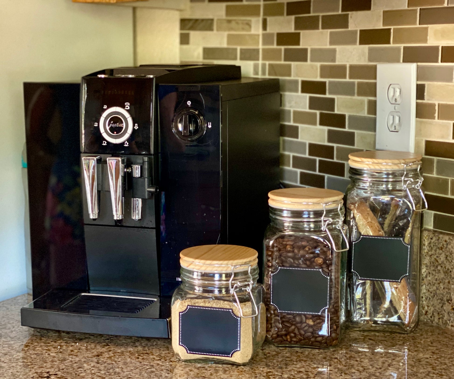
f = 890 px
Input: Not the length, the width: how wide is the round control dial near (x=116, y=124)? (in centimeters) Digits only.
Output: 4.5
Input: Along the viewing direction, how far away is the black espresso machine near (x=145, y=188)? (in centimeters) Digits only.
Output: 108.0
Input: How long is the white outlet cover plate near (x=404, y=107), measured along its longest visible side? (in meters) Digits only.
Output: 0.115
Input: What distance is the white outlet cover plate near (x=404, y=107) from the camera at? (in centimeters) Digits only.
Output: 116.5
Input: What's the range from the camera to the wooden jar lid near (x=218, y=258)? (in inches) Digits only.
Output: 40.1
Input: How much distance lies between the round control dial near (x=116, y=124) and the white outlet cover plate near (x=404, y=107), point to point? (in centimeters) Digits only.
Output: 37.9
